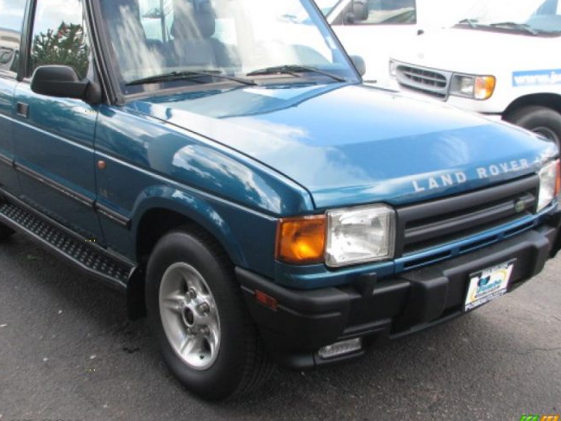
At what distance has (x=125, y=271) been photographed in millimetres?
3361

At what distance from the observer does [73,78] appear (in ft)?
10.3

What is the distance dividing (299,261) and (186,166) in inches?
27.0

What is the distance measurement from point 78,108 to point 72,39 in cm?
45

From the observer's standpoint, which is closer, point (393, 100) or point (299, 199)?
point (299, 199)

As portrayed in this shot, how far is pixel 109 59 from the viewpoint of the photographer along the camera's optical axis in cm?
323

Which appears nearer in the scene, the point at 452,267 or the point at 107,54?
the point at 452,267

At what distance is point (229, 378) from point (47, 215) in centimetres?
187

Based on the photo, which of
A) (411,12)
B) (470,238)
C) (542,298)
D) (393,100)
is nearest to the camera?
(470,238)

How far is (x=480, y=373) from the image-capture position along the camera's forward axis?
3274 millimetres

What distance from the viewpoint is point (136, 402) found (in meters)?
3.00

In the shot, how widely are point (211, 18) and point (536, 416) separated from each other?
266 cm

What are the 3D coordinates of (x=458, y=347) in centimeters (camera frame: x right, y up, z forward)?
(98, -75, 352)

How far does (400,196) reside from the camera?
2.49 m

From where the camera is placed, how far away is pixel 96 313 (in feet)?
12.6

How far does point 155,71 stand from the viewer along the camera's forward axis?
10.9ft

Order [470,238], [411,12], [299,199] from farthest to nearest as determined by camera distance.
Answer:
[411,12] → [470,238] → [299,199]

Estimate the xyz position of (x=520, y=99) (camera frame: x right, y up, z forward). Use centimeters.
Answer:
(234, 109, 624)

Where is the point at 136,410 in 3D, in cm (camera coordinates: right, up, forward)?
(-67, -93, 294)

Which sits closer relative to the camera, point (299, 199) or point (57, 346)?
point (299, 199)

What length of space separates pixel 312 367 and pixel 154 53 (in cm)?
186

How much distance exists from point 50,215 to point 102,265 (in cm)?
71

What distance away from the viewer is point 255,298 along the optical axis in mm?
2497
